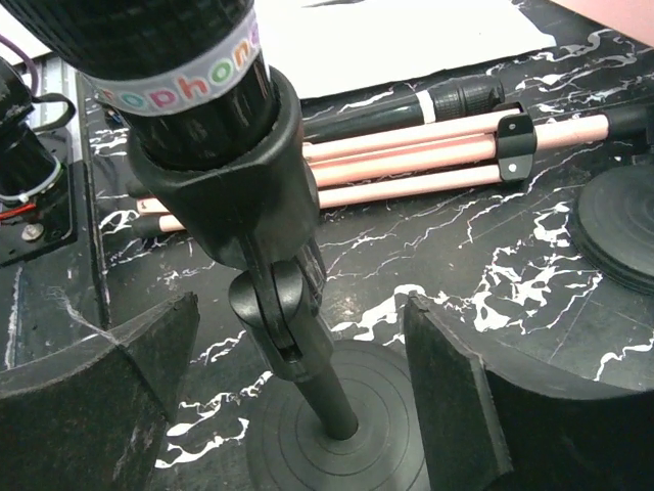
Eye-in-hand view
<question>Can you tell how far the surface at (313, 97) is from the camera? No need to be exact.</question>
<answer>It's about 46 cm away.</answer>
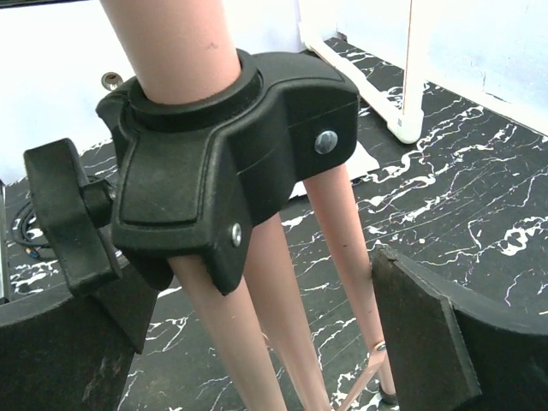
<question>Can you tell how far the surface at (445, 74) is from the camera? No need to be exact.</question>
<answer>It's about 62 cm away.</answer>
